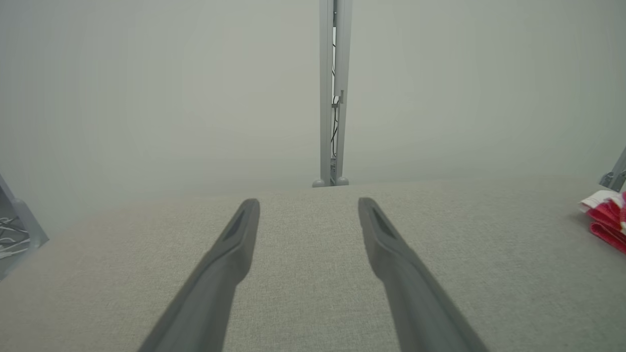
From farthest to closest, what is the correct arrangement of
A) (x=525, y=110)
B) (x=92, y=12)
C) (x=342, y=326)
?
(x=525, y=110), (x=92, y=12), (x=342, y=326)

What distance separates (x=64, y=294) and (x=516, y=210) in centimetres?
61.5

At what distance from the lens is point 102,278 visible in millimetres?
279

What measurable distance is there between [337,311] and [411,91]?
0.621 metres

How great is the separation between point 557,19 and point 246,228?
93.1cm

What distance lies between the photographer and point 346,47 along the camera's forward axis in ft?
2.044

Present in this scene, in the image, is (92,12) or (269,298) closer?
(269,298)

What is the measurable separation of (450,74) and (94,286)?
2.722ft

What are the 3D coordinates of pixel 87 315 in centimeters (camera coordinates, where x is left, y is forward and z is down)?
(22.9, 23.4, 14.2)

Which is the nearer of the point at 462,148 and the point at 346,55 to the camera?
the point at 346,55

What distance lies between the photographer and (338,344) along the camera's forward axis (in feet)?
0.671

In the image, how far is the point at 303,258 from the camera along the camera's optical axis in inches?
11.52

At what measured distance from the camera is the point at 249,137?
2.270ft

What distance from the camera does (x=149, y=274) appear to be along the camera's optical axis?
279mm

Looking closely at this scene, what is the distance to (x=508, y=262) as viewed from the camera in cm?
27.7

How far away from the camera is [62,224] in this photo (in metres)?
0.769

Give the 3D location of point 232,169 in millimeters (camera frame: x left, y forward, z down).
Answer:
(236, 732, -17)

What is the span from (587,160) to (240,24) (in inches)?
45.03

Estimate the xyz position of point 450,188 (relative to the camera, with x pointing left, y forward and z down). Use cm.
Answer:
(-25.6, 45.9, 2.3)

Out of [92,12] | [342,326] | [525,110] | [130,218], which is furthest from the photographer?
[525,110]

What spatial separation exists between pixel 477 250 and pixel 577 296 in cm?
9.8

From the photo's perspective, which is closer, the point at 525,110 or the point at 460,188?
the point at 460,188

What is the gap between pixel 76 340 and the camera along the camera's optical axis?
0.211 metres
